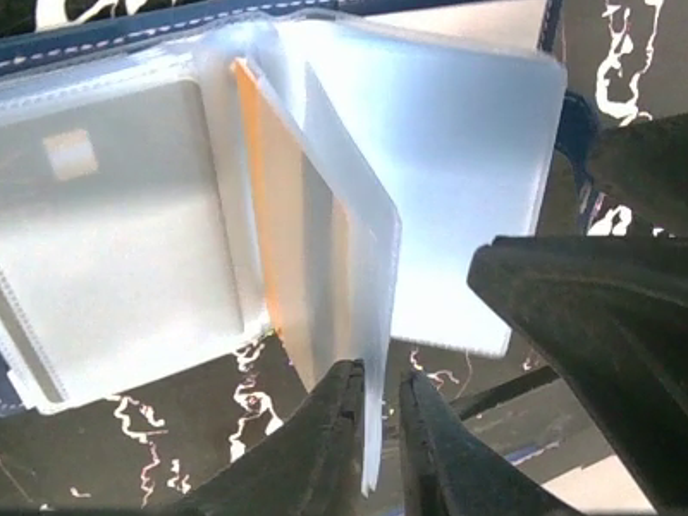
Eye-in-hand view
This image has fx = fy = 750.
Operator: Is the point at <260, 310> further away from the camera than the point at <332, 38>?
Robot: Yep.
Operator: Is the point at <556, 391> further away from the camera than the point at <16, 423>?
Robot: Yep.
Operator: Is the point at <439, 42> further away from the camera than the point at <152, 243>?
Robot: Nope.
